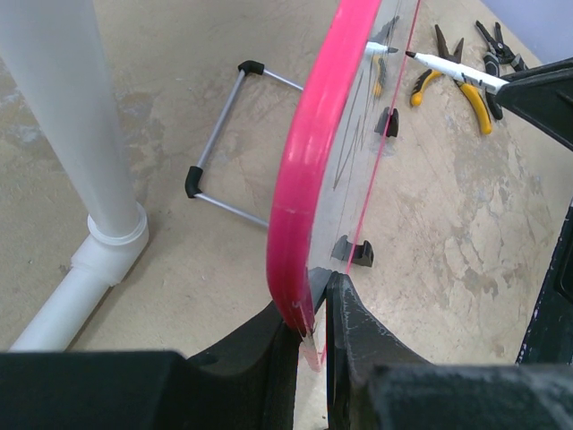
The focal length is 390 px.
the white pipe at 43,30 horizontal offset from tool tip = 6.7cm to the left
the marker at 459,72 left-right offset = 8.7cm to the right
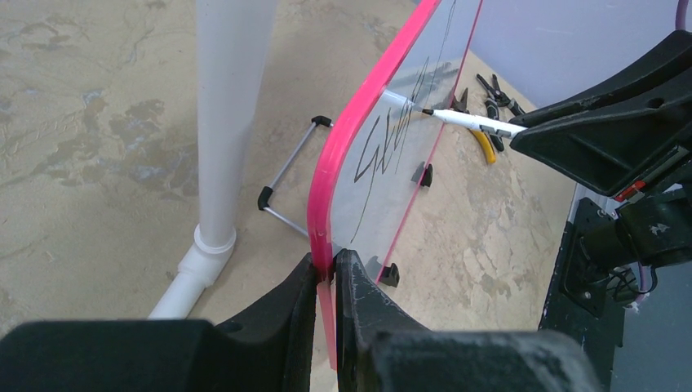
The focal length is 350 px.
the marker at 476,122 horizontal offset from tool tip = 9.2cm to the right
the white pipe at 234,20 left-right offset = 3.1cm to the left
